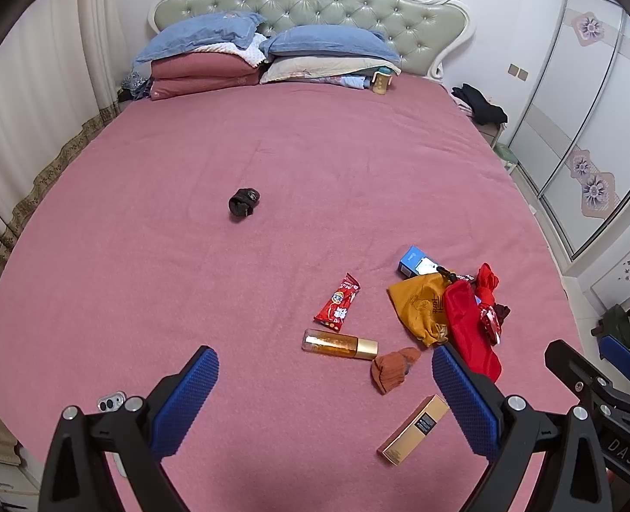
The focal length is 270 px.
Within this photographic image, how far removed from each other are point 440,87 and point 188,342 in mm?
1779

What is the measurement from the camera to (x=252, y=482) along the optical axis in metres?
0.27

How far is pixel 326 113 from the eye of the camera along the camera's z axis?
0.88 meters

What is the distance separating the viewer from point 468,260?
0.52 metres

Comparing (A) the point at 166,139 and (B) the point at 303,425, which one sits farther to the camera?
(A) the point at 166,139

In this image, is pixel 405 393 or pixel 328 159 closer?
pixel 405 393

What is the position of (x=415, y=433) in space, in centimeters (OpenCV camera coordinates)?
(13.9, 24.6, 29.4)

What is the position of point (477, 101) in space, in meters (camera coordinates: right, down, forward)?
(1.020, -1.018, 1.277)

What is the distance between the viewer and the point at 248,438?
0.31 m

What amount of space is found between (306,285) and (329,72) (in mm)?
1108

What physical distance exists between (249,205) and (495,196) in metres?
0.71

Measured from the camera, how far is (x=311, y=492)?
0.27m

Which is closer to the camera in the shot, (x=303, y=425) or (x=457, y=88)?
(x=303, y=425)

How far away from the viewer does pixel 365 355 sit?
38.2cm

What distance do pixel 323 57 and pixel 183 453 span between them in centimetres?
146.3

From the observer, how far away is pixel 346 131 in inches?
31.67

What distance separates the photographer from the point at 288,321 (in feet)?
1.40
